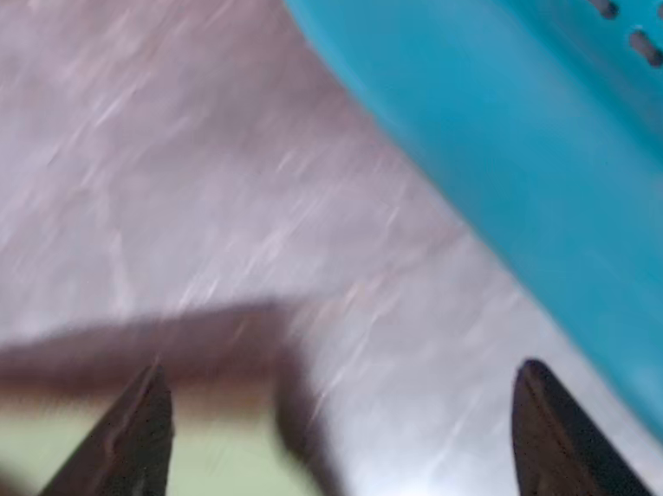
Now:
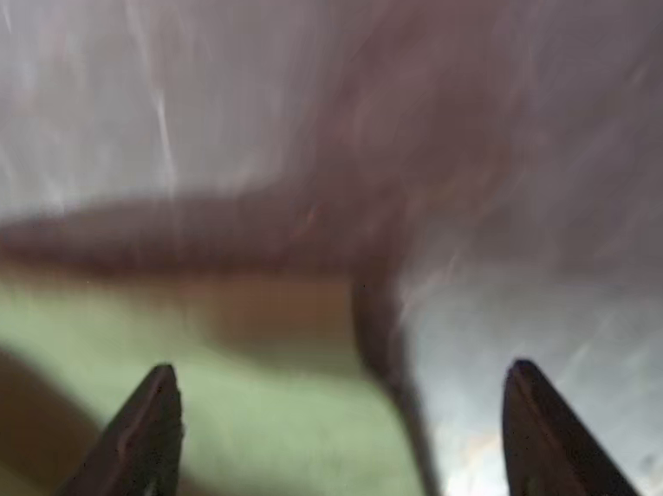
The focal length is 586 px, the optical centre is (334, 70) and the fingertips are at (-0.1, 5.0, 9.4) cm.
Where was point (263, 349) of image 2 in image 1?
[206, 444]
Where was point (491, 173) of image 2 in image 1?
[379, 284]
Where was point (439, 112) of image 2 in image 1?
[336, 238]
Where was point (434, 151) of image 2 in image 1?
[334, 269]
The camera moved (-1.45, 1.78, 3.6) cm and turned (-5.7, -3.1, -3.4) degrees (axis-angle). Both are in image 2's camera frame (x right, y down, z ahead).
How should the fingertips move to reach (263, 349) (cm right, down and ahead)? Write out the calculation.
In image 1: (206, 444)
Lens distortion: small
Corrected for the turn = (206, 444) rotated by (5.7, 3.1, 3.4) degrees = (226, 357)
Parallax in x = 226 - 263 = -37 px
Pixels from centre = 226 - 334 = -108 px
Depth = (focal length * move right - pixels from centre * move ahead) / parallax = (586 * (-1.45) - (-108) * 3.6) / (-37) = (-849.7 - (-388.8)) / (-37) = -460.9 / (-37) = 12.5 cm
Right of the camera: about -1.5 cm
Down from the camera: about 5.6 cm
Offset = (right, down, depth) - fingertips = (-1.5, 5.6, 12.5) - (-0.1, 5.0, 9.4) = (-1.4, 0.6, 3.1) cm
Is that point where the fingertips would close? no
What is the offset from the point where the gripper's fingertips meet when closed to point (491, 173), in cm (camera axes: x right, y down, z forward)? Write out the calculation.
In image 1: (379, 284)
Lens distortion: small
Corrected for the turn = (379, 284) rotated by (5.7, 3.1, 3.4) degrees = (398, 224)
Parallax in x = 398 - 491 = -93 px
Pixels from centre = 398 - 334 = 64 px
Depth = (focal length * move right - pixels from centre * move ahead) / parallax = (586 * (-1.45) - 64 * 3.6) / (-93) = (-849.7 - 230.4) / (-93) = -1080.1 / (-93) = 11.6 cm
Right of the camera = (x - centre x) * depth / focal length = (491 - 334) * 11.6 / 586 = 3.1 cm
Down from the camera = (y - centre y) * depth / focal length = (173 - 70) * 11.6 / 586 = 2.0 cm
Offset = (right, down, depth) - fingertips = (3.1, 2.0, 11.6) - (-0.1, 5.0, 9.4) = (3.2, -3.0, 2.2) cm
Is that point where the fingertips would close? no
